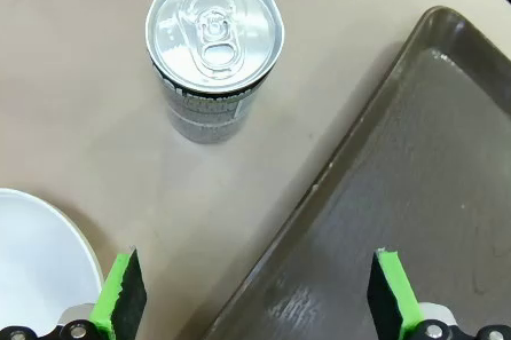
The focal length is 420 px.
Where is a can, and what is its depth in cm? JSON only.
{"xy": [213, 21], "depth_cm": 14.6}
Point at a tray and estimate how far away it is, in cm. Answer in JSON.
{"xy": [442, 175], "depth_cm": 26.6}
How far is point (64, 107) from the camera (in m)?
0.246
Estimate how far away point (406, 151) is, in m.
0.265
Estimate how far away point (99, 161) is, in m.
0.244
